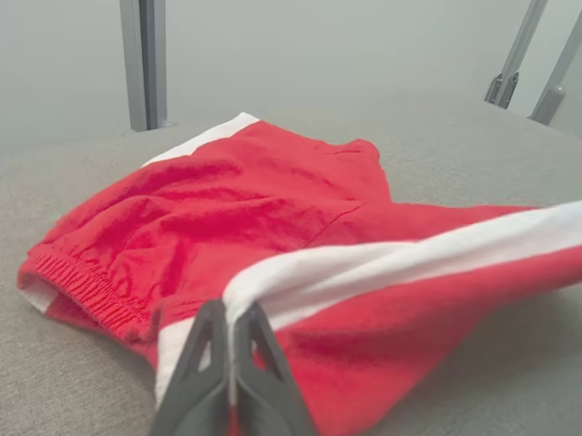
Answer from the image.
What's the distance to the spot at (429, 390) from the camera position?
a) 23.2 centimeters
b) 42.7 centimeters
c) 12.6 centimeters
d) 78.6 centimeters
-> a
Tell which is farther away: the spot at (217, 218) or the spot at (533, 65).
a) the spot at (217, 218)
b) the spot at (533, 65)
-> b
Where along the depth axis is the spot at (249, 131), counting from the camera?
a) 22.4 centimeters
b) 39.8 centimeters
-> b
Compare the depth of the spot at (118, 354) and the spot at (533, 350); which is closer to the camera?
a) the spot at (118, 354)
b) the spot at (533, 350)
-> a
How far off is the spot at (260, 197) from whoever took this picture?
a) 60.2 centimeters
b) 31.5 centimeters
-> b
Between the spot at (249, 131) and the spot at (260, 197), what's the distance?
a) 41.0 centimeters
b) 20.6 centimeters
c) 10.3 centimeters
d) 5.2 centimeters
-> c
